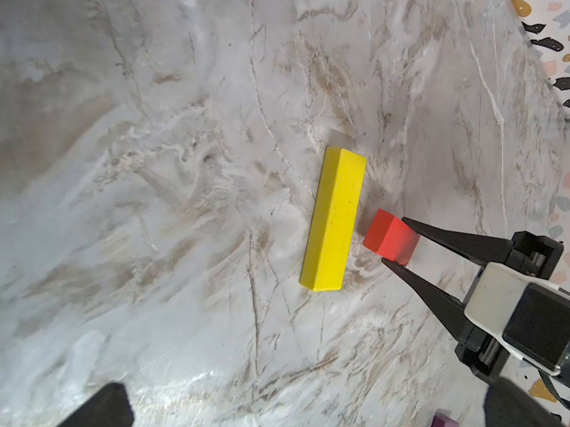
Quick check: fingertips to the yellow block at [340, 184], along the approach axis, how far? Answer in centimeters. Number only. 15.0
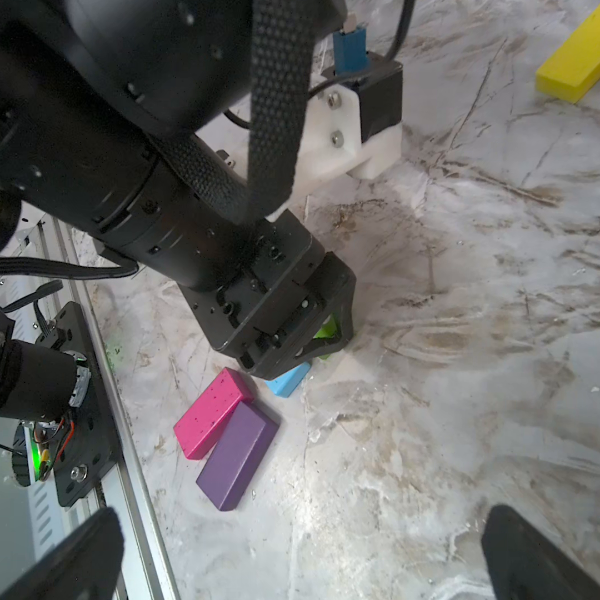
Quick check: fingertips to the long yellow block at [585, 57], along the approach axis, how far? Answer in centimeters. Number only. 20.2
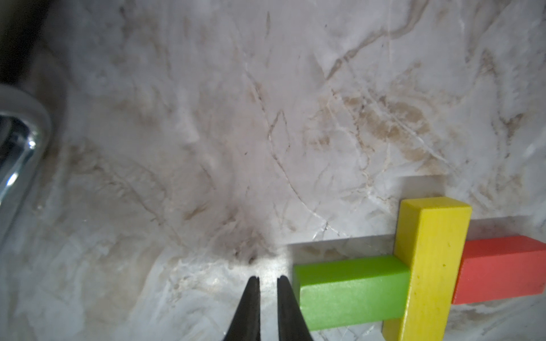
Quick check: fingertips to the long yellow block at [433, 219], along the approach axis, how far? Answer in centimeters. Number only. 1.3
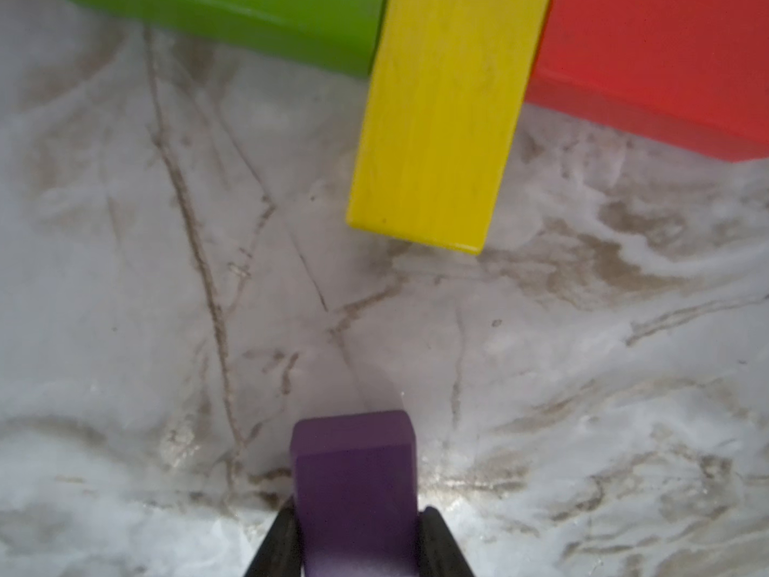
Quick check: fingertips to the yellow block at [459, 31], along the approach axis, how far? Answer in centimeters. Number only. 1.7
